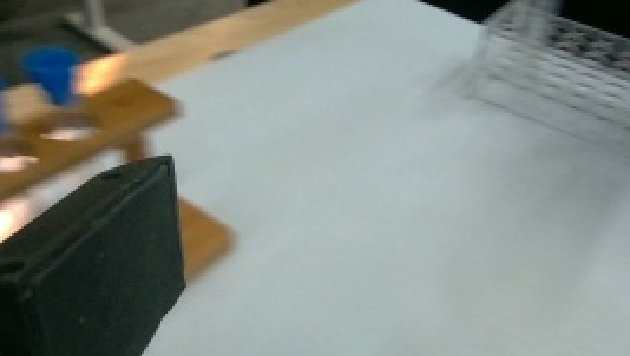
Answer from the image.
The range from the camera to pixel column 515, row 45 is 16.0 inches.
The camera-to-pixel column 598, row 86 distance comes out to 16.6 inches.
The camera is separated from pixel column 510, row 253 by 12.2 inches.
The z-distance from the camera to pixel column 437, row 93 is 17.9 inches.
